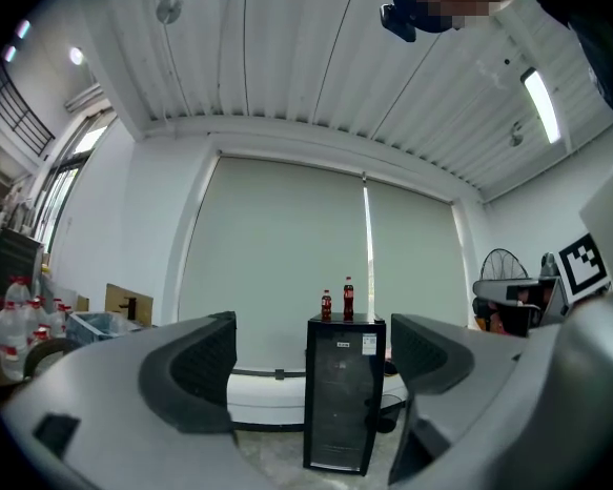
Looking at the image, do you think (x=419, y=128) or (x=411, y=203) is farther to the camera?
(x=411, y=203)

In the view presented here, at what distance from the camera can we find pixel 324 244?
147.8 centimetres

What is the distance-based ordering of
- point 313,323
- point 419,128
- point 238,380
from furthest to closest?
point 419,128
point 238,380
point 313,323

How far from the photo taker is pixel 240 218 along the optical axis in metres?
1.41

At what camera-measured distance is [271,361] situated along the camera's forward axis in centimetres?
114.4

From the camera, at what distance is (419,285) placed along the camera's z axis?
153.7 cm

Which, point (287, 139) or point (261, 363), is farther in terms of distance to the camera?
point (287, 139)

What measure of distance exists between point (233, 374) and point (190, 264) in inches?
41.40

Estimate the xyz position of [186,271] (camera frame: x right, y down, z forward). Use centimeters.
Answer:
(-104.7, 23.6, 120.7)

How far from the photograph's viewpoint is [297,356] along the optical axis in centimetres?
118.1

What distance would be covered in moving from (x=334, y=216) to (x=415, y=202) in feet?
4.26

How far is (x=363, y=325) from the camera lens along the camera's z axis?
0.67 m

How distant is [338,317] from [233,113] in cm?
217.4

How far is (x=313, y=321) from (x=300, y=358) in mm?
728

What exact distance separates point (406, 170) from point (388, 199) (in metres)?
0.49

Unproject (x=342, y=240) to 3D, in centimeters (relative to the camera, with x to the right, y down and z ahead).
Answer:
(35.1, -4.7, 152.2)

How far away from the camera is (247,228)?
1399mm

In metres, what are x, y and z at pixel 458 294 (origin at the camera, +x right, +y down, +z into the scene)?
(2.131, 0.727, 1.612)

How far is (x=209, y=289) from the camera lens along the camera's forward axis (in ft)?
3.97

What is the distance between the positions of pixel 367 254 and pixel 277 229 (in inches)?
36.37

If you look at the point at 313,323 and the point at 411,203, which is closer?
the point at 313,323

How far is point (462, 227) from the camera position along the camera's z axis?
1.86 m

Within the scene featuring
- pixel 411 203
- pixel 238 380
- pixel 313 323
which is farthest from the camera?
pixel 411 203
